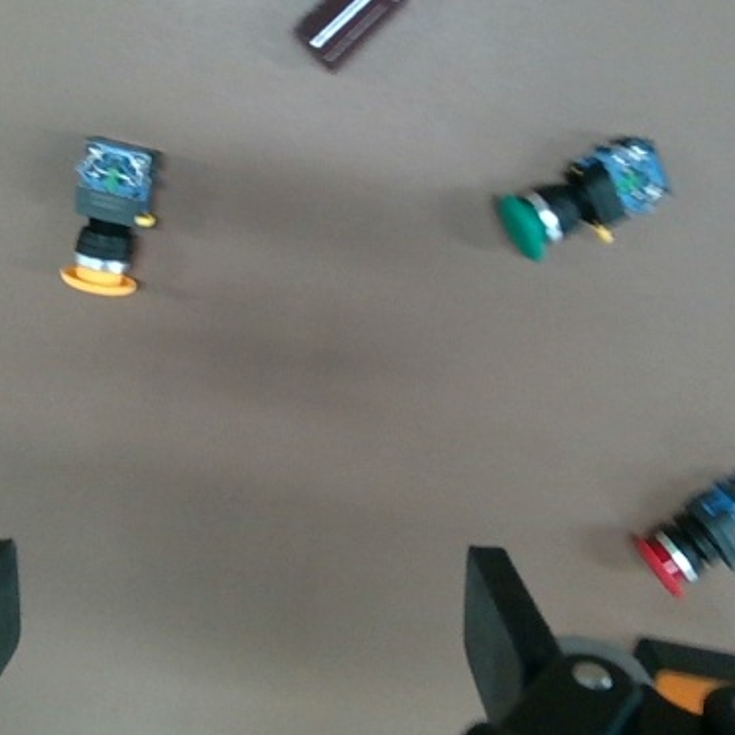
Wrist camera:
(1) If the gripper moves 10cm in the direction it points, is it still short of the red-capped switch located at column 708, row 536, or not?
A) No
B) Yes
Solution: B)
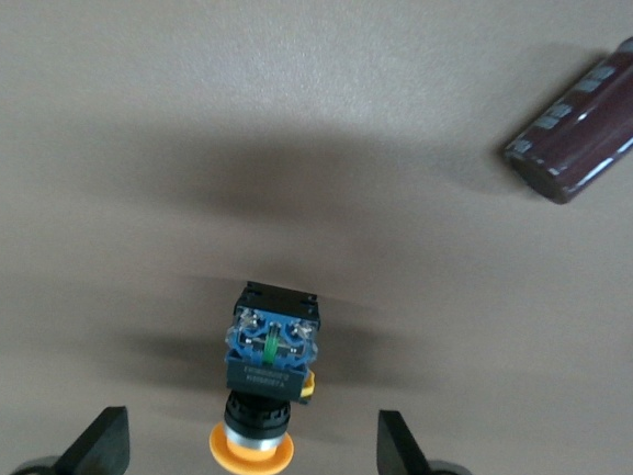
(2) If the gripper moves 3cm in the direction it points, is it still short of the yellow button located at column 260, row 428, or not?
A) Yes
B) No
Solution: B)
